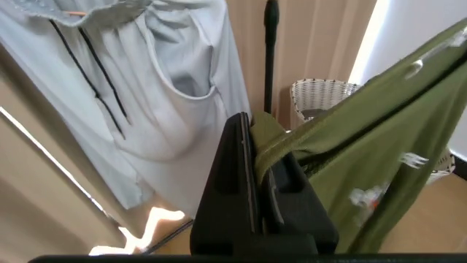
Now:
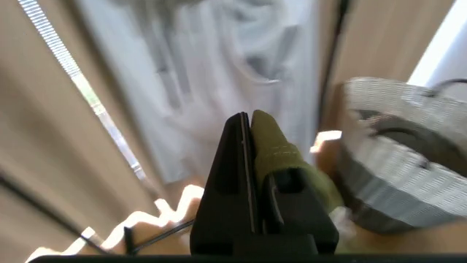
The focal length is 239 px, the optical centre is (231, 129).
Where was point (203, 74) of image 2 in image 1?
[139, 97]
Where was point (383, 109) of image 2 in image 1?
[326, 107]
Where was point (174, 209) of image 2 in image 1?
[139, 235]
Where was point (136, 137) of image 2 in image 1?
[83, 167]
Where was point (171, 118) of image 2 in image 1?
[116, 143]
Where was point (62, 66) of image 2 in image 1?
out of view
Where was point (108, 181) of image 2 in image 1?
[57, 219]
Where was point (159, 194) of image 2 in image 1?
[119, 223]
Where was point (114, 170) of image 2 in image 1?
[63, 205]
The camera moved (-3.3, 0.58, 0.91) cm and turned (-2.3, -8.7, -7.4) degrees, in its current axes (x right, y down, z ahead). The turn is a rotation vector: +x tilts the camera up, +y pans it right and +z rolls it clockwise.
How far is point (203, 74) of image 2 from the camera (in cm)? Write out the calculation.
Match in image 1: (139, 97)
Lens distortion: small
Corrected for the turn = (139, 97) rotated by (2.3, 8.7, 7.4) degrees = (183, 80)
Shift in x = 183 - 203 = -20 px
Pixels from centre = 183 - 231 = -48 px
Depth = (focal length * move right - pixels from centre * move ahead) / shift = (239 * (-3.3) - (-48) * 0.91) / (-20) = (-788.7 - (-43.68)) / (-20) = -745.02 / (-20) = 37.3 cm
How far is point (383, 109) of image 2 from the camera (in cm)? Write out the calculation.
Match in image 1: (326, 107)
Lens distortion: small
Corrected for the turn = (326, 107) rotated by (2.3, 8.7, 7.4) degrees = (374, 111)
Shift in x = 374 - 383 = -9 px, too small to triangulate
Depth ≈ 91.6 cm
